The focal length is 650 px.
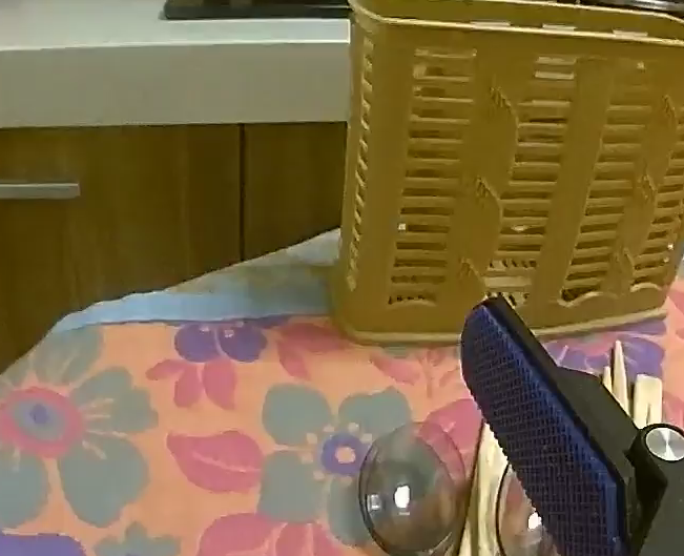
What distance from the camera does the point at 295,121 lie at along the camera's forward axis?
39.4 centimetres

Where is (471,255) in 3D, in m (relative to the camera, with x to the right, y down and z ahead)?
(0.057, -0.008, 0.279)

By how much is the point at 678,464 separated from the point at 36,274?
16.82 inches

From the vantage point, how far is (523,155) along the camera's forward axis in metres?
0.256

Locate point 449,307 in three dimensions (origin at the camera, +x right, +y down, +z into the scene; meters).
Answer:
(0.049, 0.014, 0.292)

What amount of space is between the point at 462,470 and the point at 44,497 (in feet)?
0.489

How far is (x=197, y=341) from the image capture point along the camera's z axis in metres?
0.285

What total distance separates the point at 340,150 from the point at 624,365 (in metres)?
0.224

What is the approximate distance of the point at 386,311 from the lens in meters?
0.292

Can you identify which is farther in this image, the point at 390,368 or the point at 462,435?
the point at 390,368

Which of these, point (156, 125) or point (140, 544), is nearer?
point (140, 544)

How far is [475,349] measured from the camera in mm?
115

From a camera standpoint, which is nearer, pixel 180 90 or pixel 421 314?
pixel 421 314

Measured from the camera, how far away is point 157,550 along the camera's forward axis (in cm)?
19.1

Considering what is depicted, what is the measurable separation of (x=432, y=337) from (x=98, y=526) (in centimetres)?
16.6

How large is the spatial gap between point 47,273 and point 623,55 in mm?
378

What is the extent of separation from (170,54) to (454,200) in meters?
0.190

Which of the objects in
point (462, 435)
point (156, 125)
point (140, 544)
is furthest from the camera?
point (156, 125)

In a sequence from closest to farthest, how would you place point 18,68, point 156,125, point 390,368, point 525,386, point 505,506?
point 525,386
point 505,506
point 390,368
point 18,68
point 156,125

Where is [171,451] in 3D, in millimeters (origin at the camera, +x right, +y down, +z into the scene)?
(-59, 66, 228)

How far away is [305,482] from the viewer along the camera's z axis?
8.88 inches

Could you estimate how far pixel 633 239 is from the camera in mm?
291

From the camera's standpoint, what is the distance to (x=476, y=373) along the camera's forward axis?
0.376ft
